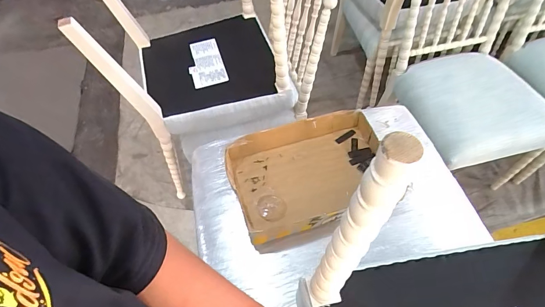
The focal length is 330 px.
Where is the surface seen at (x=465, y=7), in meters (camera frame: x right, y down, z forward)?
(0.705, -0.533, 1.207)

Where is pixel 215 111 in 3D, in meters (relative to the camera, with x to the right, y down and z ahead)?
(-0.193, -0.140, 1.109)

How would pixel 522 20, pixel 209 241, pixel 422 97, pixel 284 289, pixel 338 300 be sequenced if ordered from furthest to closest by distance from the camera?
pixel 522 20
pixel 422 97
pixel 209 241
pixel 284 289
pixel 338 300

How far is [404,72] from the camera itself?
131.1cm

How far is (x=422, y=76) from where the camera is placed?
4.193ft

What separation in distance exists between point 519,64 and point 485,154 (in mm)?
567

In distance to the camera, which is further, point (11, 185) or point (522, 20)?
point (522, 20)

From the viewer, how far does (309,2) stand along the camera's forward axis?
1032mm

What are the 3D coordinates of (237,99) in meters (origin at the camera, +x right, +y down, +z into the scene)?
(-0.115, -0.178, 1.082)

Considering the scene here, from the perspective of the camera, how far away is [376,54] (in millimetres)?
1413

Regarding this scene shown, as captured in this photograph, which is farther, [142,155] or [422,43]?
[142,155]

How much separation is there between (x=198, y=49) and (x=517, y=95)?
1.160 meters

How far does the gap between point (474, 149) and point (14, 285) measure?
1.215 m

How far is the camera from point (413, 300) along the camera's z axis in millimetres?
500

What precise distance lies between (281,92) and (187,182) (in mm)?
884

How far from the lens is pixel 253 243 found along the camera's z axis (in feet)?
2.201

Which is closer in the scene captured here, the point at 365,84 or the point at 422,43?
the point at 422,43

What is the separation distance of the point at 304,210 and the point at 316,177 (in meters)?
0.093

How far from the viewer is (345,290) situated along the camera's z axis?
20.01 inches

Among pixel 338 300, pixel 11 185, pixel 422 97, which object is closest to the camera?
pixel 11 185

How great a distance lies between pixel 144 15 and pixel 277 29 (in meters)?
2.020

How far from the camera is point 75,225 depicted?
0.276m

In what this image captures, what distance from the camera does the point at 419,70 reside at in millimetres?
1279
